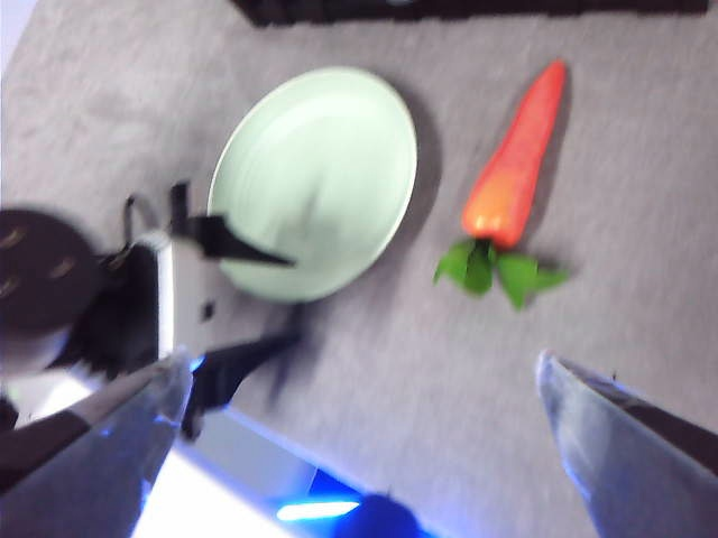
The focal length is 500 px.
Q1. How far apart sideways are the gripper tips and the plate @ (320,169), and in what direction?
A1. left by 4.1 centimeters

Q2. How far apart sideways are the gripper tips and the carrot @ (511,169), and in what direction?
A2. right by 9.5 centimeters

Q3. How far in the gripper's pointing direction does the carrot @ (511,169) lie beyond the fingertips?
A3. approximately 21.9 centimeters

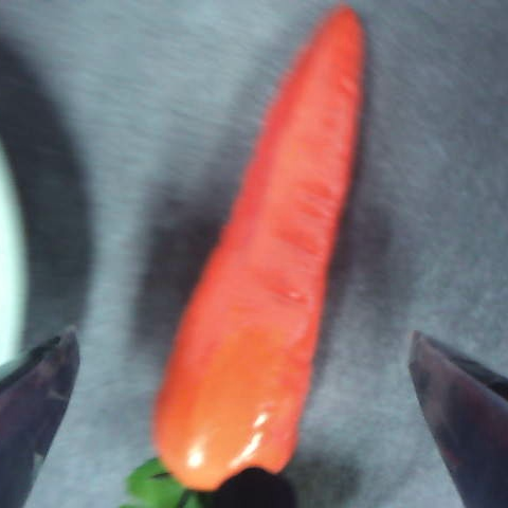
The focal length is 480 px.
Q4. How far apart sideways are the gripper tips and the carrot @ (265,297), and in what direction?
A4. right by 0.5 centimeters

